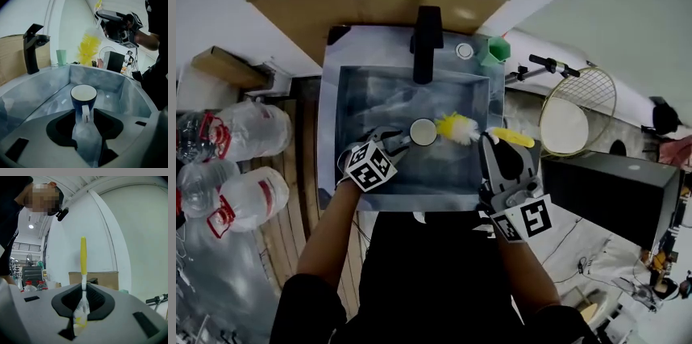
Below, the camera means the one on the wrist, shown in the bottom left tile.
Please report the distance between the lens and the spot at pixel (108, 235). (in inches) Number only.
14.9

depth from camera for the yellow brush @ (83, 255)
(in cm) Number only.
10.6

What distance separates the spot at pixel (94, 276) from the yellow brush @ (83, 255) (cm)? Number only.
36.4

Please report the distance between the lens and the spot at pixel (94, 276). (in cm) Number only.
42.1

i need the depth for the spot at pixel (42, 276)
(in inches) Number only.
38.6

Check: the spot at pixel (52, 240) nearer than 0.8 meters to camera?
no

